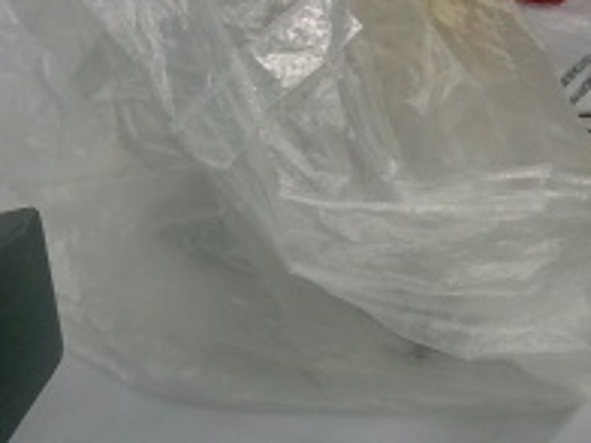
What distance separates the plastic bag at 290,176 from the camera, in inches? Depth: 3.4 inches.
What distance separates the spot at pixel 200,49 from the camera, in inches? Depth: 3.5 inches.
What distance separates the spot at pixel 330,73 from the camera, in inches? Depth: 3.5 inches.
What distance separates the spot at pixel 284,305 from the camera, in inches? Depth: 5.7 inches.
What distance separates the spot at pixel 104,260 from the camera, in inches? Depth: 5.9 inches.
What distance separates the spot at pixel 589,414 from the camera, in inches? Depth: 5.8 inches.
